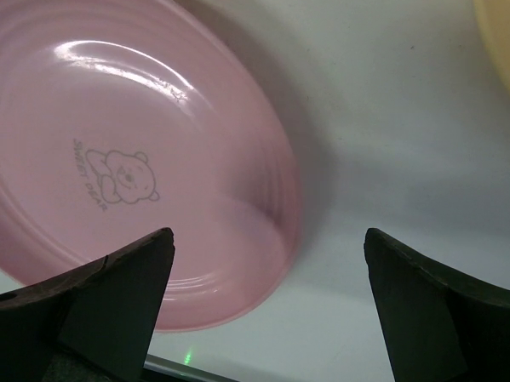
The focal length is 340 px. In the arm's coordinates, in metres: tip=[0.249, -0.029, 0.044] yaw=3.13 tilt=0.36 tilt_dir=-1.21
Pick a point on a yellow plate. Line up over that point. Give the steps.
Yellow plate: pixel (509, 15)
Spot straight below the gripper: (276, 203)
Gap right in the image ≈ 0.084 m
Gap up in the image ≈ 0.086 m
Image right, in the arm's axes = (cos(yaw), sin(yaw)) = (cos(3.13), sin(3.13)) = (-1.000, 0.012)
Image up, in the arm's axes = (-sin(yaw), cos(yaw)) = (-0.012, -1.000)
Move = gap right × image right + gap up × image up = 0.084 × (-1.000, 0.012) + 0.086 × (-0.012, -1.000) = (-0.085, -0.085) m
Target = tip + move = (0.249, -0.029) + (-0.085, -0.085) = (0.164, -0.114) m
Distance to move = √((-0.085)² + (-0.085)²) = 0.120 m
Lined up already (within 0.02 m)? 0.120 ≥ 0.02, so no
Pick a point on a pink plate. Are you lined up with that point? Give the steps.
Pink plate: pixel (139, 130)
Spot straight below the gripper: (276, 203)
Gap right in the image ≈ -0.069 m
Gap up in the image ≈ 0.034 m
Image right, in the arm's axes = (cos(yaw), sin(yaw)) = (cos(3.13), sin(3.13)) = (-1.000, 0.012)
Image up, in the arm's axes = (-sin(yaw), cos(yaw)) = (-0.012, -1.000)
Move = gap right × image right + gap up × image up = -0.069 × (-1.000, 0.012) + 0.034 × (-0.012, -1.000) = (0.069, -0.035) m
Target = tip + move = (0.249, -0.029) + (0.069, -0.035) = (0.318, -0.064) m
Distance to move = √(0.069² + (-0.035)²) = 0.077 m
Lined up (within 0.02 m)? 0.077 ≥ 0.02, so no
